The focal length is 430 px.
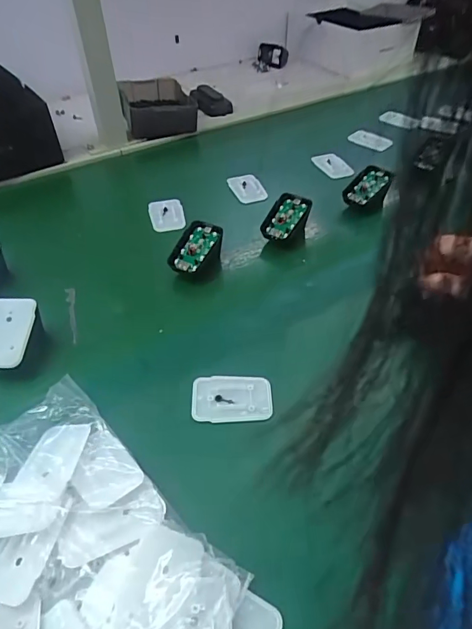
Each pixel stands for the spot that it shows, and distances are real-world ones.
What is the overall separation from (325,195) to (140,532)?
2.277 ft

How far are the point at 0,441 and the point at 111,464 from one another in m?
0.090

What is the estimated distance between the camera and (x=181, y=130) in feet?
2.560

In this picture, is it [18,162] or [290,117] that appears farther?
[290,117]

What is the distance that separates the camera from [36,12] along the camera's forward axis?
69.8 cm

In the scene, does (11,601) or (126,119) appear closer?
(11,601)

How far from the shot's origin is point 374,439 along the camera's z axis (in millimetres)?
403

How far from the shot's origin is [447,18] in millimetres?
1013

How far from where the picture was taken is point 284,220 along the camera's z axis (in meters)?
0.546

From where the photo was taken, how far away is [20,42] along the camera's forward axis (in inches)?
31.69

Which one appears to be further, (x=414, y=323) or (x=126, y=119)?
(x=126, y=119)

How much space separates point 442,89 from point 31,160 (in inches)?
36.67

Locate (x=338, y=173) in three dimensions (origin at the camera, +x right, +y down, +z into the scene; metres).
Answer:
(0.159, -0.219, 0.673)

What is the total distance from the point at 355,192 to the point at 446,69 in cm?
69.0

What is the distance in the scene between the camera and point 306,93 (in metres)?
0.868

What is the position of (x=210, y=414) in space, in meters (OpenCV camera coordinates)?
(-0.022, 0.087, 0.374)

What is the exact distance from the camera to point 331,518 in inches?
13.12

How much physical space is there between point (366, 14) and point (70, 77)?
69.5cm

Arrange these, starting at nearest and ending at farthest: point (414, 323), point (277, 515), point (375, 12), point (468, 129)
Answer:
1. point (277, 515)
2. point (414, 323)
3. point (468, 129)
4. point (375, 12)

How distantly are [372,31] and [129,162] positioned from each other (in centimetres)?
60.0

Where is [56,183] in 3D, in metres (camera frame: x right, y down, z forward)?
(-0.269, -0.197, 0.650)

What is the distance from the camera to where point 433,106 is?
103.4 cm

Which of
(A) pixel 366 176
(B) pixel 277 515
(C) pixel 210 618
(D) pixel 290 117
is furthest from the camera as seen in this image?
(D) pixel 290 117
